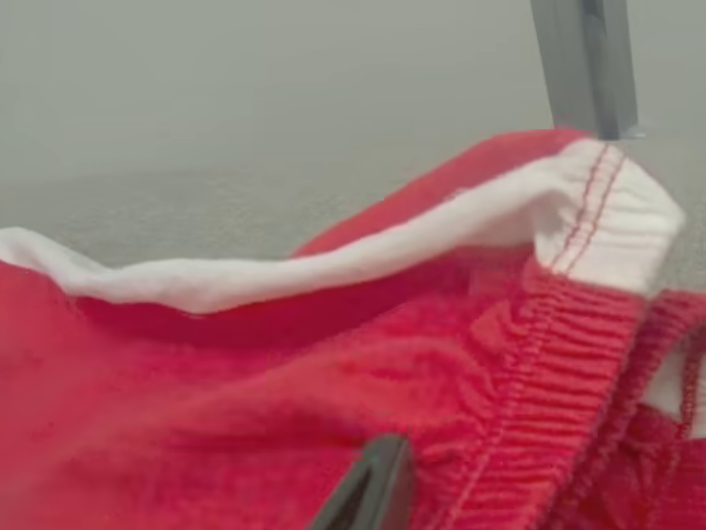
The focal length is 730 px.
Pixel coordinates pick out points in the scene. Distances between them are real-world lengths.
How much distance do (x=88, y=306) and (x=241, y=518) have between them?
0.12 meters

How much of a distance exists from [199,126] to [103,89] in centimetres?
10.7

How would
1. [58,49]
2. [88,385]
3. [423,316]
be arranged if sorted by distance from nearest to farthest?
[423,316]
[88,385]
[58,49]

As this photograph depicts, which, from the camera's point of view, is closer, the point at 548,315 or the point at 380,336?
the point at 548,315

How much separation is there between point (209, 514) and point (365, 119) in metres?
0.60

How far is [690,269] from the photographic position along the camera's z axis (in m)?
0.20

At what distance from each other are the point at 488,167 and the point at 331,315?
47 millimetres

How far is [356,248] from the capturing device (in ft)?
0.50

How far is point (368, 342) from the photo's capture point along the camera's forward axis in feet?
0.46

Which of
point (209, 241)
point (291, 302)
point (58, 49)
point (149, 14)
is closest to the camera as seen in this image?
point (291, 302)

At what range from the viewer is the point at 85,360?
0.708ft

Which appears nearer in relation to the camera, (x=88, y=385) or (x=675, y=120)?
(x=88, y=385)

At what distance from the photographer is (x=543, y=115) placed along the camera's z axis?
611mm

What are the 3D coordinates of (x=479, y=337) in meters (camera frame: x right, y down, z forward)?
(0.020, 0.011, 0.118)

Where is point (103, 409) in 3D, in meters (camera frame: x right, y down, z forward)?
(-0.057, 0.034, 0.186)

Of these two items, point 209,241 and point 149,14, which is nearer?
point 209,241

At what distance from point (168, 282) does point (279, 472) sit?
0.263 ft

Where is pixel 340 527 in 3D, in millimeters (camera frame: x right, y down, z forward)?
(-2, 31, 87)

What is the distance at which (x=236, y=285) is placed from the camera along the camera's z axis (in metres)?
0.18

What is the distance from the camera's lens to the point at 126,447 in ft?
0.50

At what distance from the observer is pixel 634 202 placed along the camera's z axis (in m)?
0.11

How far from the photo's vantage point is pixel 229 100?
2.534 ft

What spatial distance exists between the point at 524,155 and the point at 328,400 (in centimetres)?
5.7
